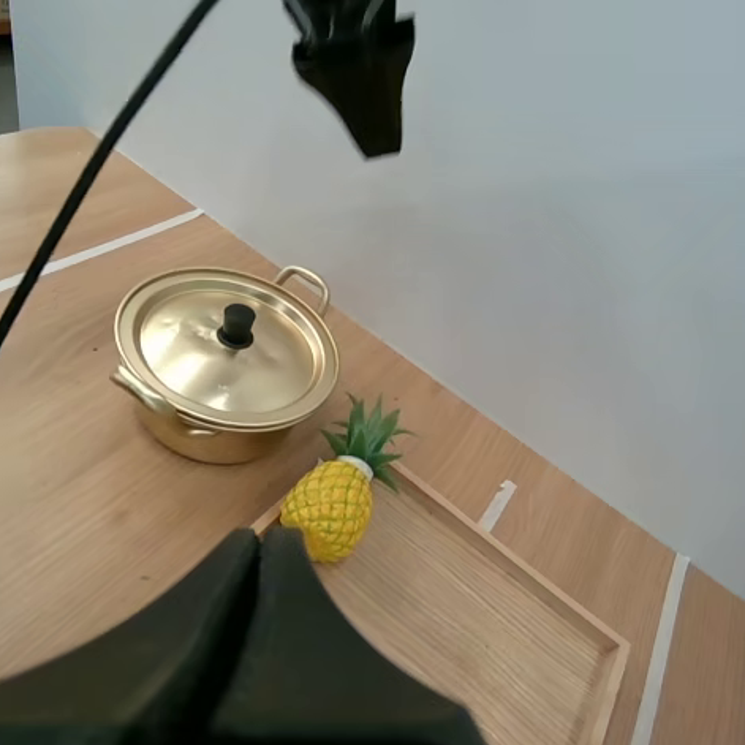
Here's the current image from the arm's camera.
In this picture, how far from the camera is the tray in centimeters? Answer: 44.3 cm
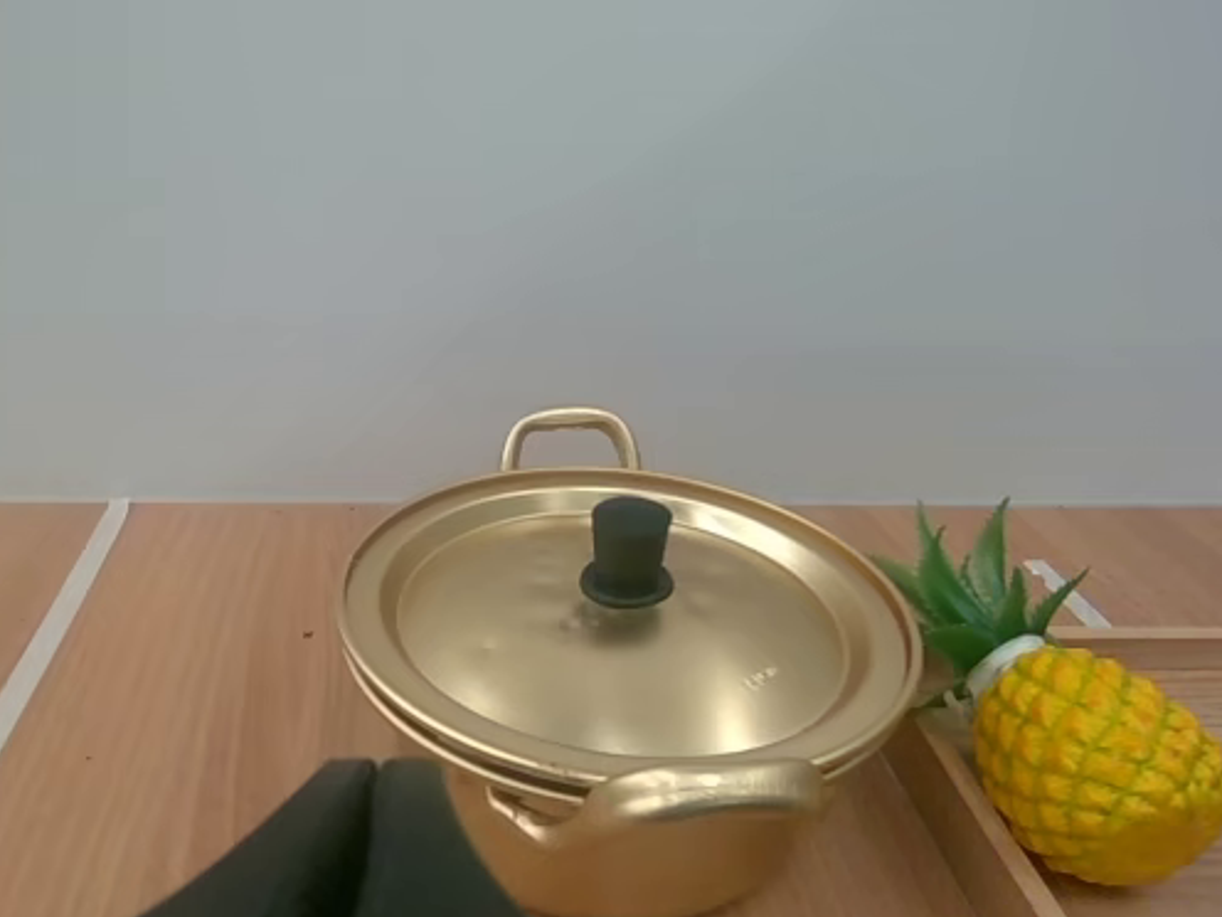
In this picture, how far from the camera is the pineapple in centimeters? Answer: 25.1 cm
